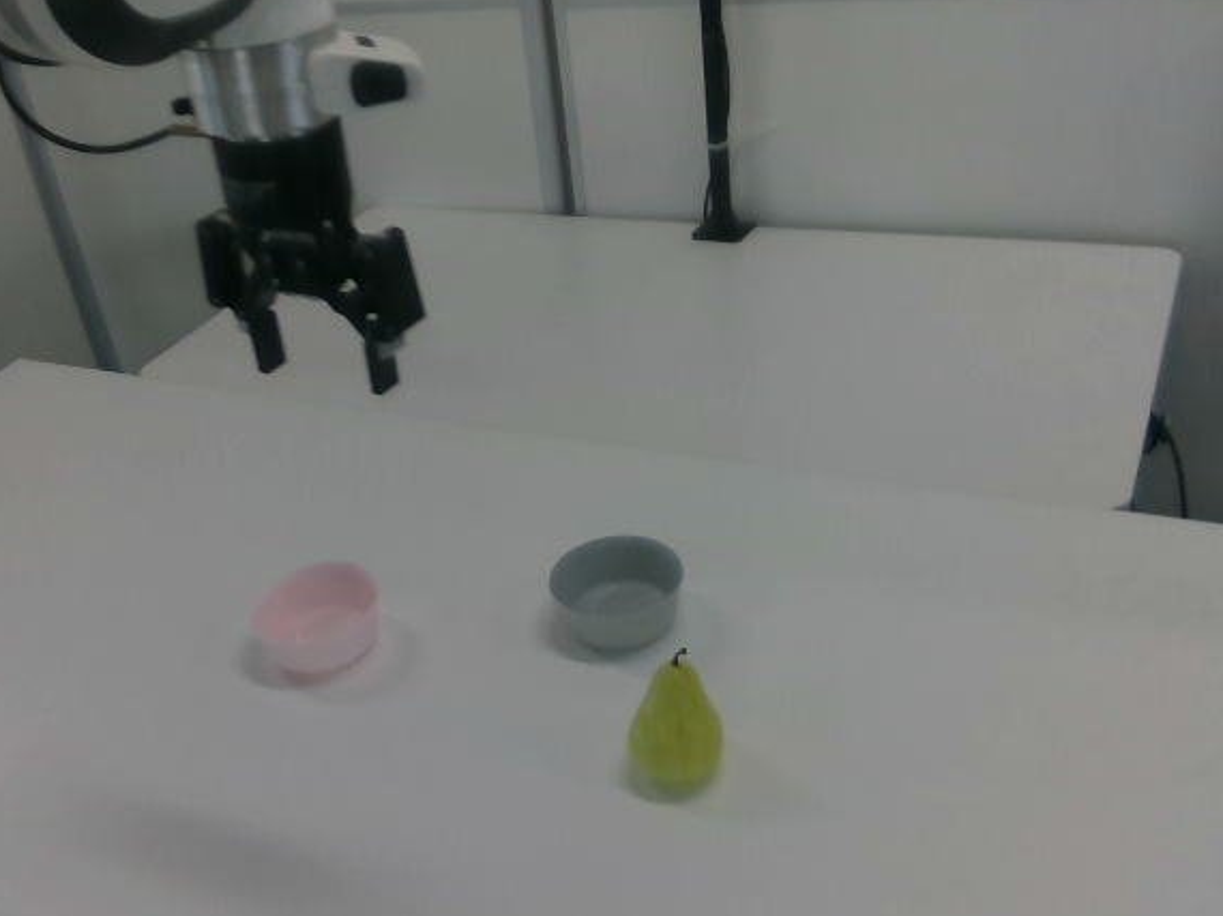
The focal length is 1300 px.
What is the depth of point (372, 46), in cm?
72.6
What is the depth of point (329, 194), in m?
0.748
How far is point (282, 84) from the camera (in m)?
0.699
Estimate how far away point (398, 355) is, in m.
0.802
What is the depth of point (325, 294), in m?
0.777
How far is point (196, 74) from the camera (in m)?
0.700
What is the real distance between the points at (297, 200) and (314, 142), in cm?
3.4
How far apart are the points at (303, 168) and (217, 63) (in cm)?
7.2
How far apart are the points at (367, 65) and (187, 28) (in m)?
0.112
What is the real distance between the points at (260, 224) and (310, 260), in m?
0.038
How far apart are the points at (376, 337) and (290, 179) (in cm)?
10.6
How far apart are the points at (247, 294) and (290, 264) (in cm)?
4.2
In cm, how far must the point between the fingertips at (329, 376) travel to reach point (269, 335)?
4.9
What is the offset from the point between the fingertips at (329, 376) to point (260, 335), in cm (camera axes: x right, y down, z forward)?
-4.4, -2.6, 0.0
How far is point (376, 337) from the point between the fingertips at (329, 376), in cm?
7.0
